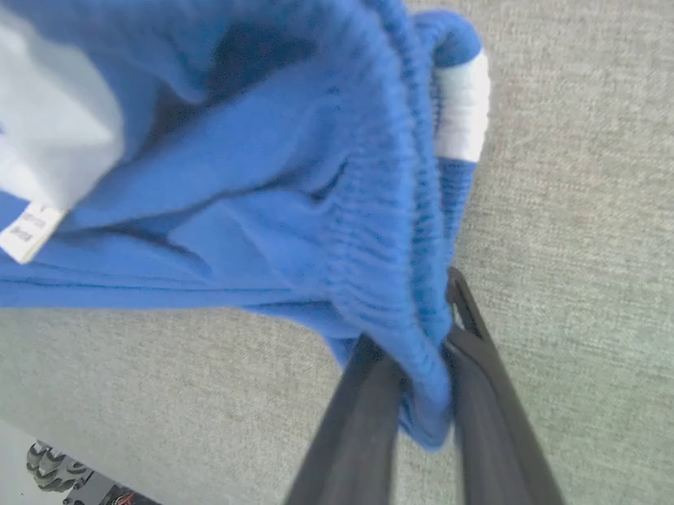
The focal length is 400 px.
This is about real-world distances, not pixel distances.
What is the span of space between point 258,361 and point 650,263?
0.123m

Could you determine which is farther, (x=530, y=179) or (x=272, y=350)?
(x=272, y=350)

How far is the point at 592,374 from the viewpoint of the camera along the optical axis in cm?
9.6

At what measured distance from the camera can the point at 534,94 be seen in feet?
0.312

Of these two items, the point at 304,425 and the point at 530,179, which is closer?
the point at 530,179

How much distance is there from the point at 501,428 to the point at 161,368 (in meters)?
0.140

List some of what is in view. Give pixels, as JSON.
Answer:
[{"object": "gathered waistband", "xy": [385, 216]}]

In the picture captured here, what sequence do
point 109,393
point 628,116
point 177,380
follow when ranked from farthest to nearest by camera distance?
point 109,393
point 177,380
point 628,116

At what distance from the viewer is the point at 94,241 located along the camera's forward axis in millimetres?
140

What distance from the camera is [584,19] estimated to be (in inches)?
3.48

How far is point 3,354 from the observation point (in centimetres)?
21.6

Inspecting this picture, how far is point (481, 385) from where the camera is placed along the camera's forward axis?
0.219ft

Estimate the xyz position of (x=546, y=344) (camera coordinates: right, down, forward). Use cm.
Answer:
(5.6, 2.5, 10.1)

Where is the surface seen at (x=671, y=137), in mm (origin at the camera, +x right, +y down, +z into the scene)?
(80, -28, 82)

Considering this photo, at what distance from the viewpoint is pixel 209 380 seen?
0.512 ft

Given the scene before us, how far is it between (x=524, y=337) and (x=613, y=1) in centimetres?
8.9

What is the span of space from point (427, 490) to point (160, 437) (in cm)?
10.9

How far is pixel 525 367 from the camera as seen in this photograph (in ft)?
0.341
